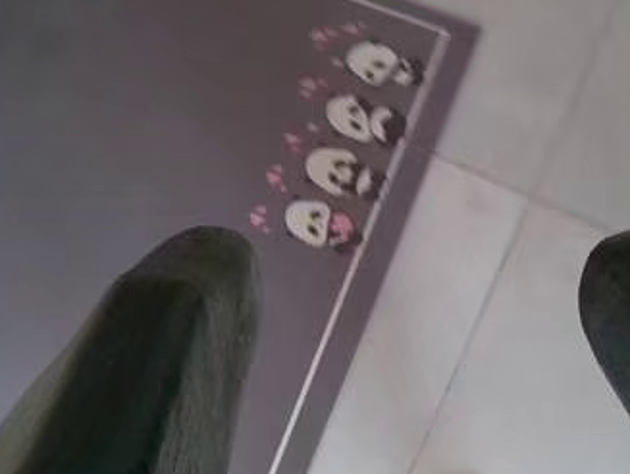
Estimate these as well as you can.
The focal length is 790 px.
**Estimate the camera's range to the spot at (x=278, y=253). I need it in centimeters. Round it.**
Somewhere near 69 centimeters.

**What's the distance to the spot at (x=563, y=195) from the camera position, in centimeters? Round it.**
67 centimeters from the camera.

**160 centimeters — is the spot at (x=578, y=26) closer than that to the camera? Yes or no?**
Yes

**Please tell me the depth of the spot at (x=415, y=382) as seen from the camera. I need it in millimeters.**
Around 672 millimeters.

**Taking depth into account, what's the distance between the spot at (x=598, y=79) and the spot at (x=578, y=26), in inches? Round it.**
It's about 2 inches.

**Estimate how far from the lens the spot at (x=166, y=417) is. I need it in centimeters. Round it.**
About 6 centimeters from the camera.

